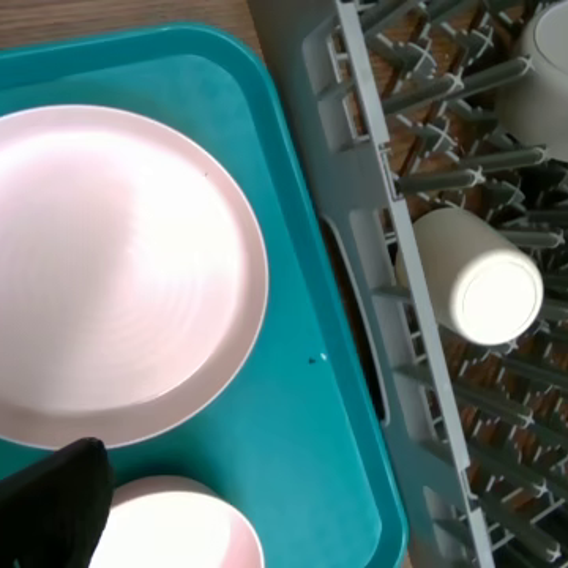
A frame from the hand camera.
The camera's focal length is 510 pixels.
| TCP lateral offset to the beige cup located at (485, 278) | right: 7 centimetres |
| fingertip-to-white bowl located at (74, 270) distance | 25 centimetres |
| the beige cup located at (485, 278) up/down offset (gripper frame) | down: 5 centimetres |
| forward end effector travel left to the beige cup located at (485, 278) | 18 centimetres |
